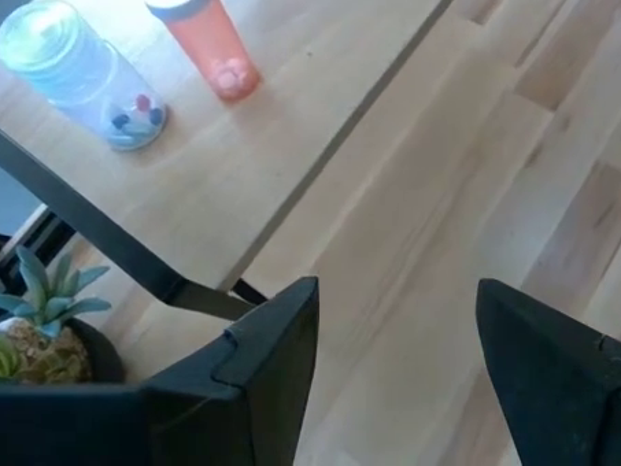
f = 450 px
Input: If a waterline drawn on the image rose steadily from its bottom edge, which of the small white-capped plastic bottle near x=51, y=48 or the plant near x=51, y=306 would it reach last?
Output: the small white-capped plastic bottle
Input: Suppose the image is rotated 180 degrees. Which of the small white-capped plastic bottle near x=51, y=48 or the plant would end up nearer the top edge?
Output: the plant
Input: To slide the small white-capped plastic bottle near x=51, y=48 toward the centre of the photo, which side of it should you push on, right or left?
Output: left
Input: If the camera fired its flash, would the plant catch less of that light than the small white-capped plastic bottle near x=51, y=48?
Output: yes
Input: By the rule that equal-sized things look smaller with distance, which of two equal-sized objects at these positions would seem largest, the small white-capped plastic bottle near x=51, y=48 or the plant?
Output: the small white-capped plastic bottle
Input: Would the horizontal pixel coordinate of the centre be smaller than that of the plant?
Output: no
